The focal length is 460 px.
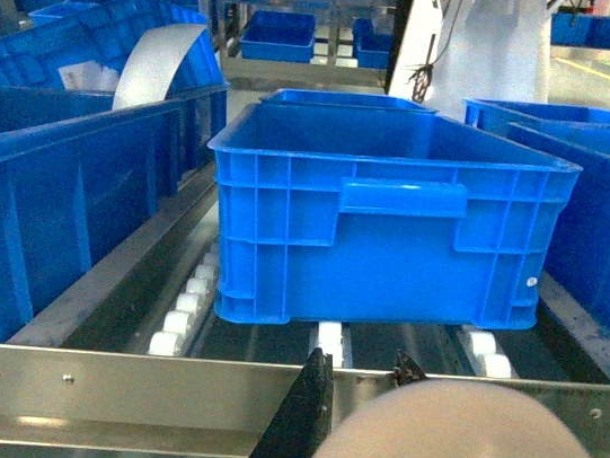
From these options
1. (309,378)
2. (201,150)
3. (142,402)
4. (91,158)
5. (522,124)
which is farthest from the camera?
(201,150)

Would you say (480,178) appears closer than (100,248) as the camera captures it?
Yes

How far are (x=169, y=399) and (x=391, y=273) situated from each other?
216 millimetres

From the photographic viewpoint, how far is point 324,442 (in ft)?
0.26

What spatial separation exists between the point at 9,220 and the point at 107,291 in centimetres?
10.6

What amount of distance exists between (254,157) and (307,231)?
0.256 feet

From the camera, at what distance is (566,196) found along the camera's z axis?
387 mm

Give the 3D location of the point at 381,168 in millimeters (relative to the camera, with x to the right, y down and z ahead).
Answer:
(62, -49, 368)

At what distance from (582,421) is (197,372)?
0.31 metres

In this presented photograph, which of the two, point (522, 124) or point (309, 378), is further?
point (522, 124)

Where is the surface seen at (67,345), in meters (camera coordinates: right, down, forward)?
(-0.192, 0.095, 0.369)

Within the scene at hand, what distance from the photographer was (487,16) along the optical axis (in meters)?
1.19

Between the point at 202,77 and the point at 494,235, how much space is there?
0.70m

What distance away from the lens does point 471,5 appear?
117.3 centimetres

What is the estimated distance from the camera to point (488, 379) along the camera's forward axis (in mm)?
374

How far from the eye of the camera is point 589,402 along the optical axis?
1.123 feet

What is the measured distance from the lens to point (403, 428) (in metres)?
0.07

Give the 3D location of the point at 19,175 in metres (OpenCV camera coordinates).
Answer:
(-0.222, -0.042, 0.363)

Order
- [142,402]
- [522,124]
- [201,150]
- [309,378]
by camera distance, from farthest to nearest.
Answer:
[201,150]
[522,124]
[142,402]
[309,378]

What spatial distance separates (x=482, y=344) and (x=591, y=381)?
0.304 feet

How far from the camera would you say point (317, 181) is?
1.221 ft

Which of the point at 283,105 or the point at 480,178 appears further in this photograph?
the point at 283,105

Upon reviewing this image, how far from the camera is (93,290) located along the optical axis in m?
0.43
